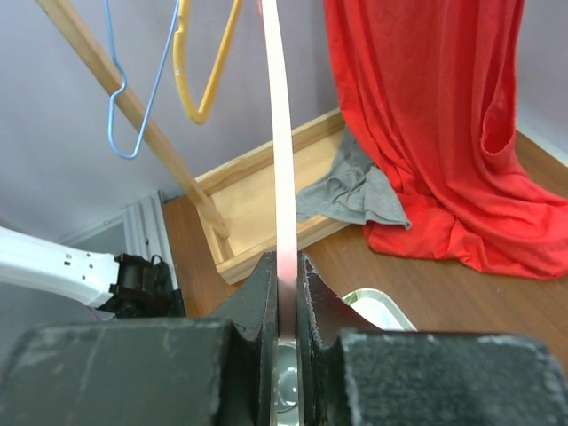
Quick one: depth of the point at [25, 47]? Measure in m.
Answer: 0.512
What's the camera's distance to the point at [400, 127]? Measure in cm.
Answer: 56.1
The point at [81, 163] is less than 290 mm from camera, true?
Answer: Nope.
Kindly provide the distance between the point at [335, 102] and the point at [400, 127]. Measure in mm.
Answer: 266
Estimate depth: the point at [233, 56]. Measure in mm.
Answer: 634
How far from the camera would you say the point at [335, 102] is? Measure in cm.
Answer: 78.9
